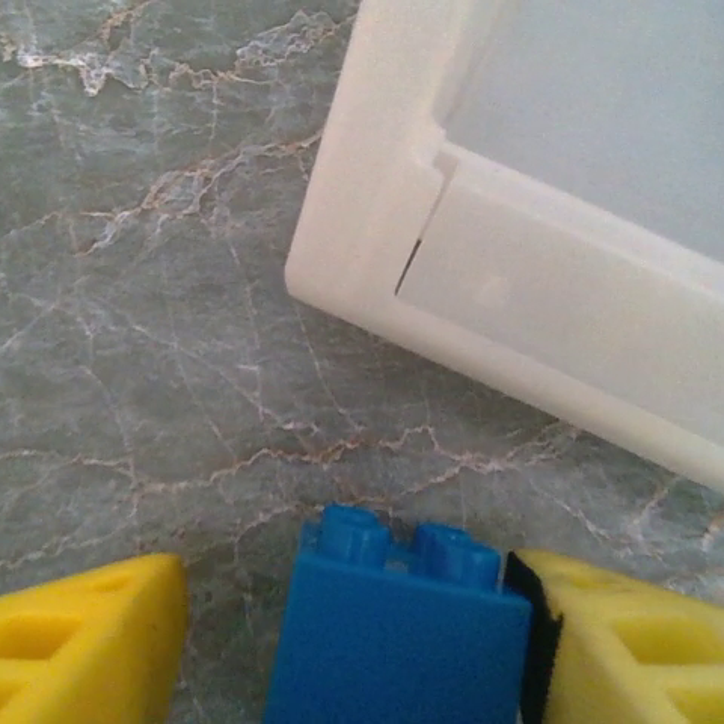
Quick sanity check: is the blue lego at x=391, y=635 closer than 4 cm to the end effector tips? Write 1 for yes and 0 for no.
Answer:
1
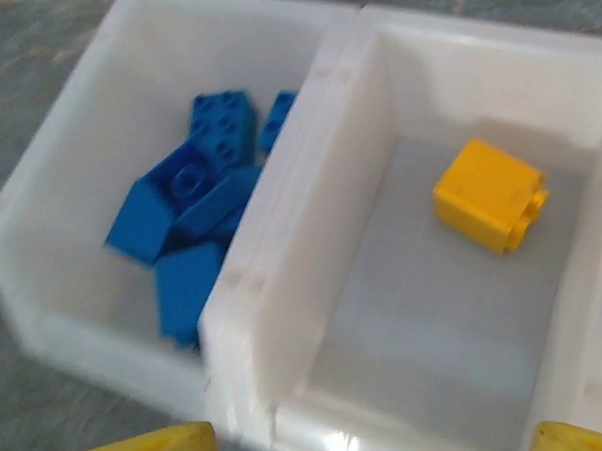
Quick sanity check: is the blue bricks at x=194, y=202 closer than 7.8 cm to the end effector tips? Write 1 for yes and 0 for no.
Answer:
0
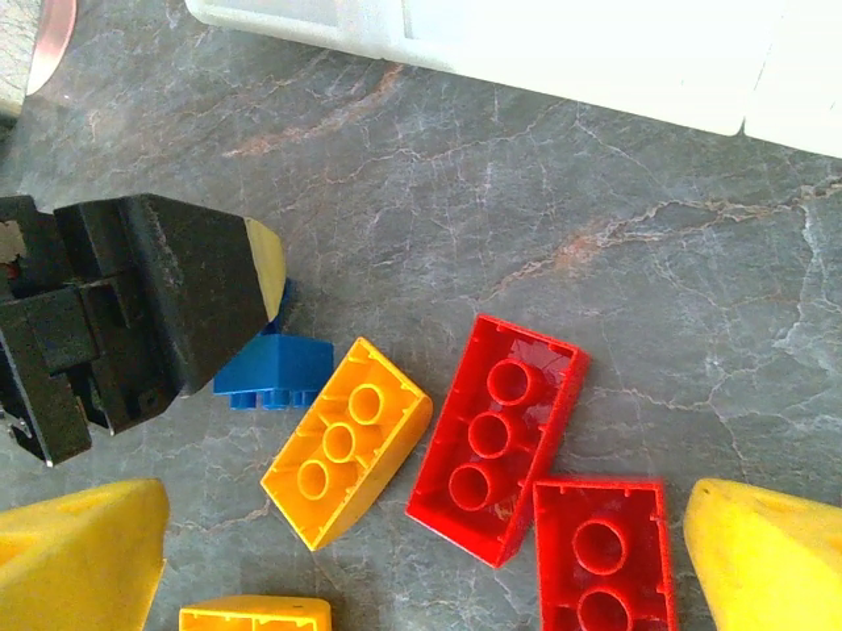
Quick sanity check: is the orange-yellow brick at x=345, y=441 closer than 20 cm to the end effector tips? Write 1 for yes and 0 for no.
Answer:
1
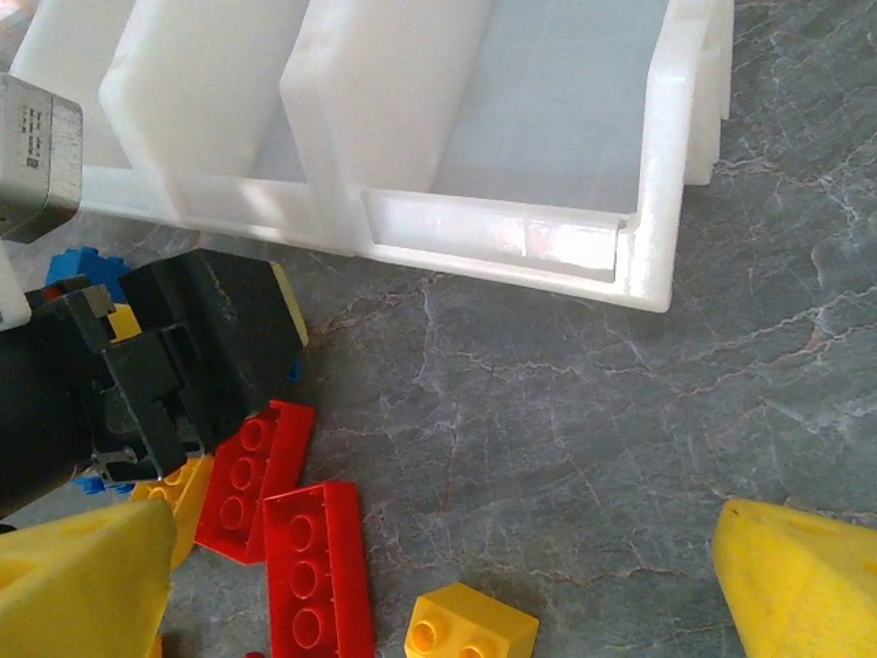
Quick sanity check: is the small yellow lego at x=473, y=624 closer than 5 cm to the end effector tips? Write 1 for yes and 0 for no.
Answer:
0
